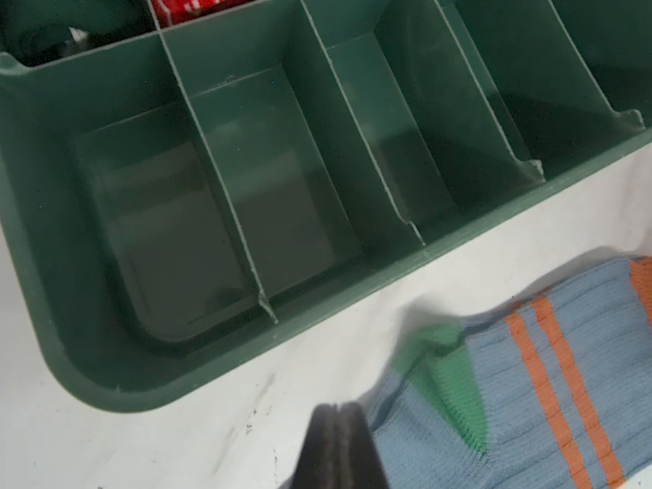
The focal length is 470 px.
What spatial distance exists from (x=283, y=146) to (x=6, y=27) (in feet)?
0.423

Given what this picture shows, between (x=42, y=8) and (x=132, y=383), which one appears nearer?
(x=132, y=383)

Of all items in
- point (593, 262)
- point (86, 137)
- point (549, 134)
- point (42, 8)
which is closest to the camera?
point (42, 8)

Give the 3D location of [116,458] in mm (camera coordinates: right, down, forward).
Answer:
(-89, 83, 223)

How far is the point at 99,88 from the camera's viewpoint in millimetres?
197

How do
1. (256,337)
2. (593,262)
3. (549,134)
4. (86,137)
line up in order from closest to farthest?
1. (256,337)
2. (86,137)
3. (549,134)
4. (593,262)

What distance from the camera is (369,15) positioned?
0.795ft

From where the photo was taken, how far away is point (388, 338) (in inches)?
9.91

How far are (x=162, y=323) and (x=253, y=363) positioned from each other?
0.046m

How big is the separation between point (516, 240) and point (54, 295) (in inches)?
8.94

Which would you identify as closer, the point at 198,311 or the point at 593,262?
the point at 198,311

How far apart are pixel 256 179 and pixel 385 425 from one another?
0.128 meters

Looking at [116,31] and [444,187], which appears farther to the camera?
[444,187]

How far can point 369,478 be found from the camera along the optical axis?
0.079 m

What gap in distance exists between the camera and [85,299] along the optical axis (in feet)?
0.593

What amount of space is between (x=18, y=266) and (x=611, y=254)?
294 millimetres

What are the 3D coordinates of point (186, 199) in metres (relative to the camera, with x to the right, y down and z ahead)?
(-0.069, -0.022, 0.236)

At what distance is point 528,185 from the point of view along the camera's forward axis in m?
0.197

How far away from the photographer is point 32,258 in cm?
14.7

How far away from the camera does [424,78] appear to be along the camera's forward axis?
0.237m

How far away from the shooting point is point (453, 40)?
203 millimetres

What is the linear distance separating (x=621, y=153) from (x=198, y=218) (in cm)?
19.2

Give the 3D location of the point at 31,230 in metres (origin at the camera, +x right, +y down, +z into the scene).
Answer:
(-0.092, -0.005, 0.152)
